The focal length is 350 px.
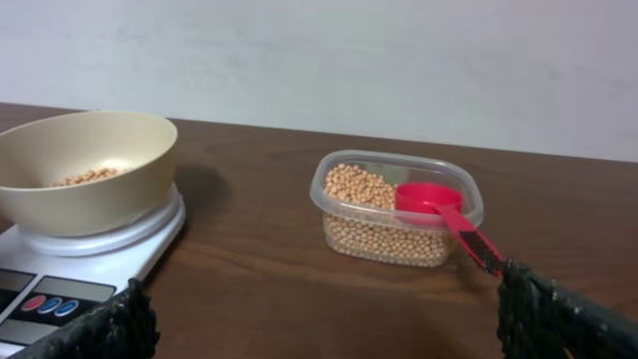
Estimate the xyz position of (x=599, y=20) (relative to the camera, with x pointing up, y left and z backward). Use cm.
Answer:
(21.9, -38.5, -48.4)

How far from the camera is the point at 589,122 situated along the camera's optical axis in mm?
554

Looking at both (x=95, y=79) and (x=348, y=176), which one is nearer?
(x=348, y=176)

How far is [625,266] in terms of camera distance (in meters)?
0.36

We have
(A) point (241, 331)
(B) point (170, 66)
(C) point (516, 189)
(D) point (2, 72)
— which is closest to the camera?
(A) point (241, 331)

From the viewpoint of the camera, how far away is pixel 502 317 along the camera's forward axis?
0.292 feet

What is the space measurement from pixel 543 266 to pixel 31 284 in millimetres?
465

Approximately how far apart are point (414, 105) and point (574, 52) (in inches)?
9.12

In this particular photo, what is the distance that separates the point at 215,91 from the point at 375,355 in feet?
1.63

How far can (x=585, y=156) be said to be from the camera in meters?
0.58

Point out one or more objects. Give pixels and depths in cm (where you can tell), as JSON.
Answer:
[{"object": "bowl", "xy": [80, 174]}, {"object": "scale", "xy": [92, 255], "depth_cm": 30.2}]

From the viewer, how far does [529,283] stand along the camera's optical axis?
3.15 inches

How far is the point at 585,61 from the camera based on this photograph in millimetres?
511

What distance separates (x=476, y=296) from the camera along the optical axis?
31.5 centimetres

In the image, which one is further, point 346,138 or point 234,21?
point 346,138

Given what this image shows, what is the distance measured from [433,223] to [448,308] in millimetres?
77

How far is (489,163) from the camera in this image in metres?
0.55

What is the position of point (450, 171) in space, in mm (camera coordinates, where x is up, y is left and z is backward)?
(9, -139, -373)
